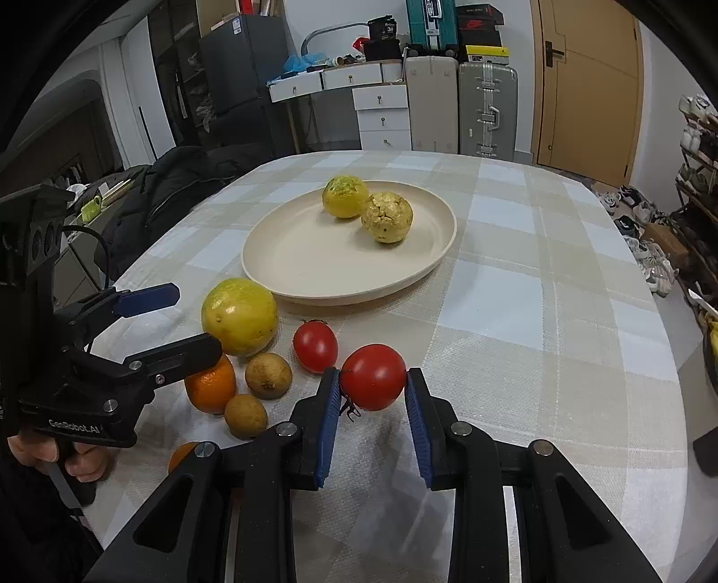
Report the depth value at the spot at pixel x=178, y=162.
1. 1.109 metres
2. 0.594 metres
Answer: 2.
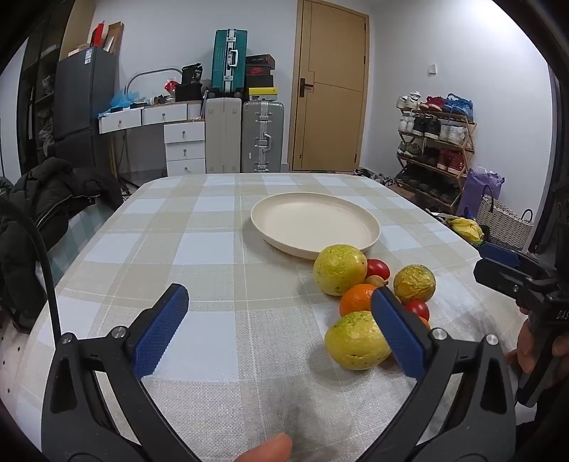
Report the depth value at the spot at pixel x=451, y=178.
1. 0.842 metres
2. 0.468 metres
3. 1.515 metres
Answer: 3.
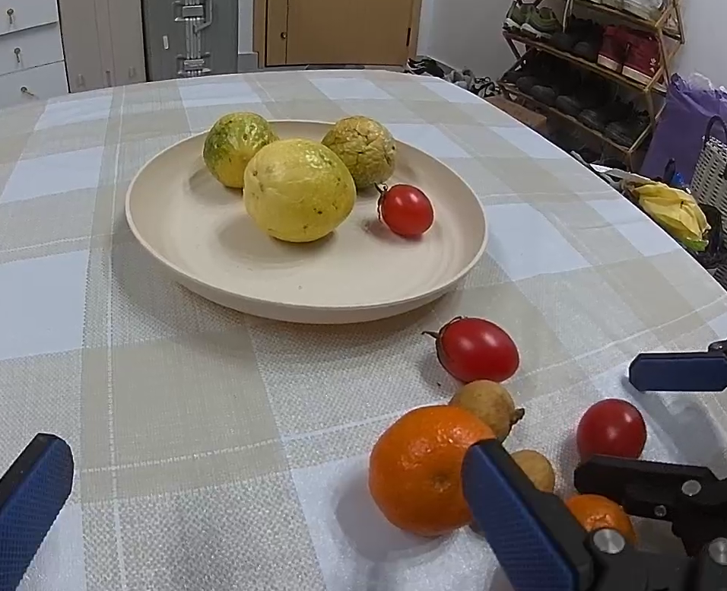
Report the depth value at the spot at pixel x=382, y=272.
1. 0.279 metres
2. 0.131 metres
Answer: 1.
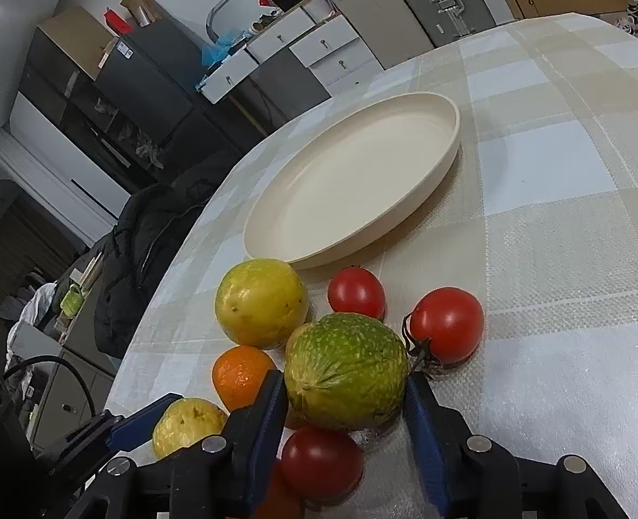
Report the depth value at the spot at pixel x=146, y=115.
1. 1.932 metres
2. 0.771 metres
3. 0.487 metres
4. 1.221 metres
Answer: 1.
